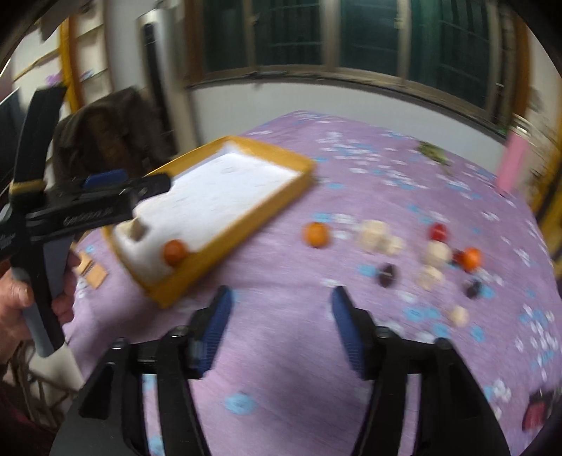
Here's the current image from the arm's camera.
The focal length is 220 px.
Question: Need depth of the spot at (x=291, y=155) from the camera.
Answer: Approximately 365 mm.

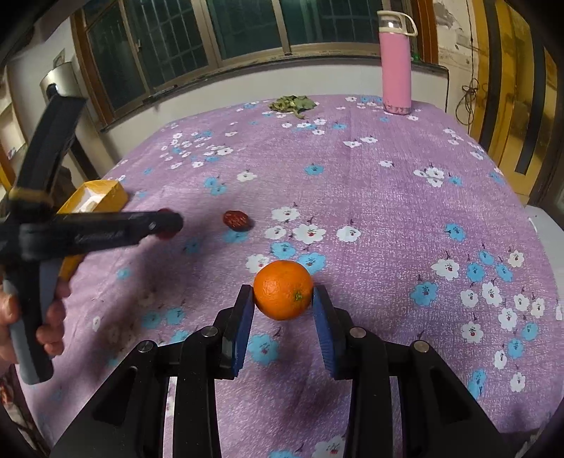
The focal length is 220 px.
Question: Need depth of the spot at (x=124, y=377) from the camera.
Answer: Approximately 45 mm.

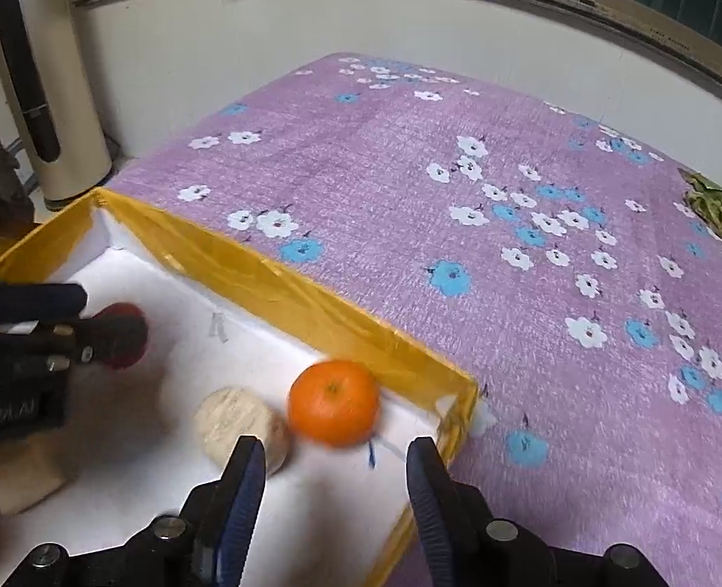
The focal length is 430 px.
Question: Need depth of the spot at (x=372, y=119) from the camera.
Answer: Approximately 354 mm.

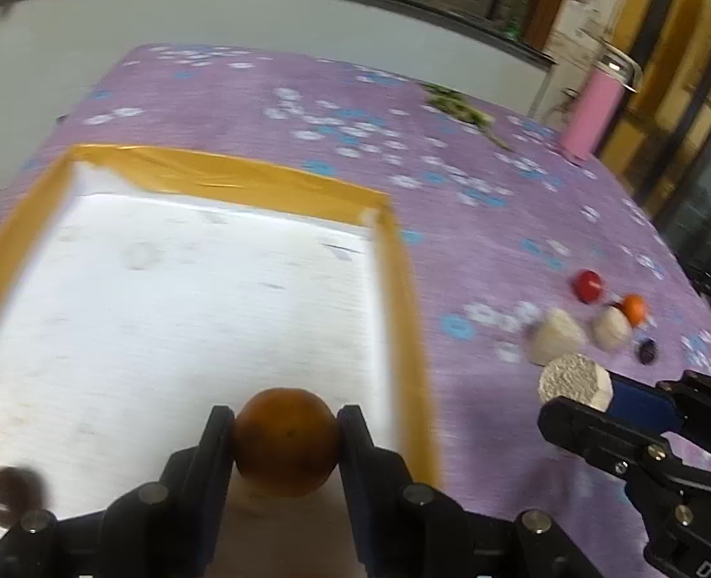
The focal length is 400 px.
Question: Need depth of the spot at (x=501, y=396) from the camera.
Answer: Approximately 241 mm.

